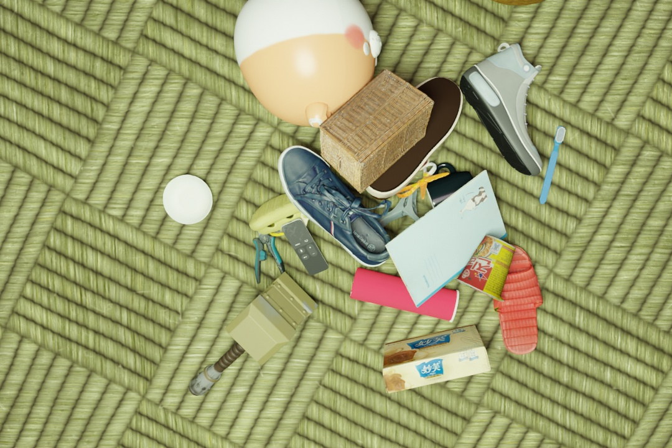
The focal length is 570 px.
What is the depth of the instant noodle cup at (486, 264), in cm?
115.8
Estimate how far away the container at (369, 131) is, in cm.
104.0
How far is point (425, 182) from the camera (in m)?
1.160
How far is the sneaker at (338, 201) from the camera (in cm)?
109.1
